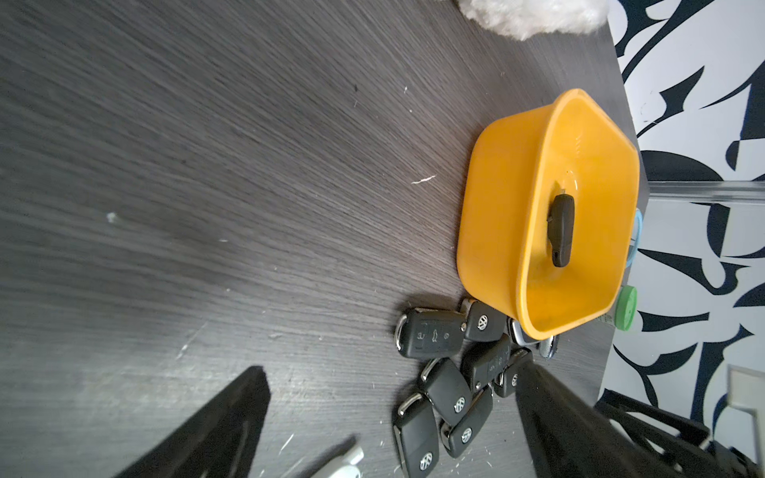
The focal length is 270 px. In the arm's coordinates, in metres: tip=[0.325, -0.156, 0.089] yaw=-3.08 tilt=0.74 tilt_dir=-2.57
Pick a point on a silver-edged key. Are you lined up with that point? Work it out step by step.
Silver-edged key: at (428, 329)
Where the gripper would land if lowered straight down: (307, 311)
Error right in the picture ≈ 0.081 m
Error up in the picture ≈ -0.028 m
Picture right, in the arm's axes = (cos(yaw), sin(yaw)) = (cos(-3.08), sin(-3.08)) = (-0.998, -0.062)
Picture up, in the arm's axes = (-sin(yaw), cos(yaw)) = (0.062, -0.998)
Move = error right × picture right + error up × picture up = 0.081 × (-0.998, -0.062) + (-0.028) × (0.062, -0.998) = (-0.083, 0.023) m
New position = tip + move = (0.325, -0.156) + (-0.083, 0.023) = (0.242, -0.133) m
Distance to move = √((-0.083)² + 0.023²) = 0.086 m
Lined up (within 0.02 m)? 0.086 ≥ 0.02, so no
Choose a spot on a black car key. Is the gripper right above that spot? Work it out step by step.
Black car key: at (444, 387)
Where the gripper would land if lowered straight down: (307, 311)
Error right in the picture ≈ 0.103 m
Error up in the picture ≈ -0.082 m
Picture right, in the arm's axes = (cos(yaw), sin(yaw)) = (cos(-3.08), sin(-3.08)) = (-0.998, -0.062)
Picture up, in the arm's axes = (-sin(yaw), cos(yaw)) = (0.062, -0.998)
Move = error right × picture right + error up × picture up = 0.103 × (-0.998, -0.062) + (-0.082) × (0.062, -0.998) = (-0.108, 0.075) m
New position = tip + move = (0.325, -0.156) + (-0.108, 0.075) = (0.217, -0.081) m
Distance to move = √((-0.108)² + 0.075²) = 0.131 m
Lined up (within 0.02 m)? 0.131 ≥ 0.02, so no
